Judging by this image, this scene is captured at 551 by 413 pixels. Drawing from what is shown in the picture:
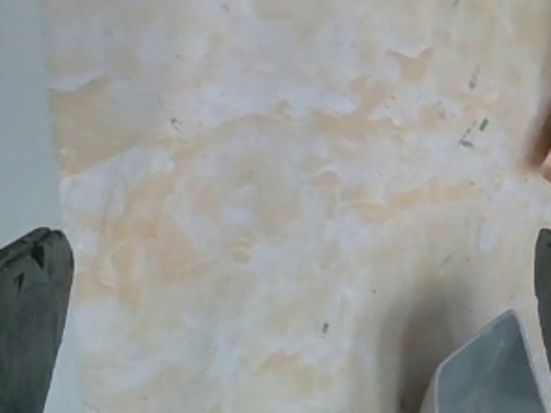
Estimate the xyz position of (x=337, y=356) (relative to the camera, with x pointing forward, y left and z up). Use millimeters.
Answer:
(326, -25, -59)

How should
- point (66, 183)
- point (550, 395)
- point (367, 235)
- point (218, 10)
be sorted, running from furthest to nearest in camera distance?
point (550, 395), point (367, 235), point (218, 10), point (66, 183)

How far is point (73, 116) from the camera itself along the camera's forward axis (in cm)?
23.4

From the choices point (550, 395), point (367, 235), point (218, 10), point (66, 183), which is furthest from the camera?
point (550, 395)

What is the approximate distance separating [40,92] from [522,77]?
0.780 feet

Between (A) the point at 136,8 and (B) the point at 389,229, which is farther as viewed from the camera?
(B) the point at 389,229

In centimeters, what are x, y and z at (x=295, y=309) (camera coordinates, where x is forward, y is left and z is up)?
(30.6, -0.8, -3.8)

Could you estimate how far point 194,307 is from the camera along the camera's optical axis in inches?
10.86

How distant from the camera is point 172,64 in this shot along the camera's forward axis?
25.2cm

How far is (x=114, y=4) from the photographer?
235 millimetres

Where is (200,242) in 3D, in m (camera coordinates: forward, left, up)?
(0.272, 0.025, -0.012)

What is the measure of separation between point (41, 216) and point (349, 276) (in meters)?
0.137

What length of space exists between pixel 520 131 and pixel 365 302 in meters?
0.120

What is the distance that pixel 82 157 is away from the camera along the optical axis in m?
0.239

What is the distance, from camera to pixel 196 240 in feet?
0.890

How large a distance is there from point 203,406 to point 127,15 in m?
0.137

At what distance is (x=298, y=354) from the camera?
31.2cm

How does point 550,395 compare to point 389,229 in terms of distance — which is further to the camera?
point 550,395

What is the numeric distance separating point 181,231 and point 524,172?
7.68 inches

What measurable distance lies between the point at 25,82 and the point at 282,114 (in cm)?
9.7

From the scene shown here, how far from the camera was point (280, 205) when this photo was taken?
0.957 feet

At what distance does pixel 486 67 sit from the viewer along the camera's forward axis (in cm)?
35.4
